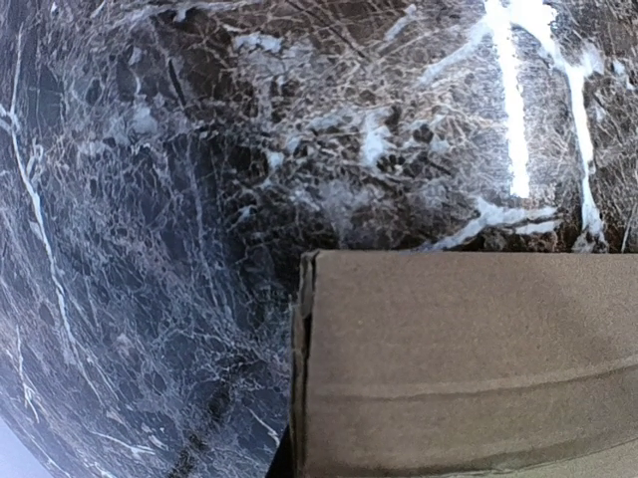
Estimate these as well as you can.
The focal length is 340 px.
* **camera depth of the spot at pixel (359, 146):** 4 inches.
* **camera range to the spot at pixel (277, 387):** 6 inches.
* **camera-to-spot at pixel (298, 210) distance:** 4 inches.
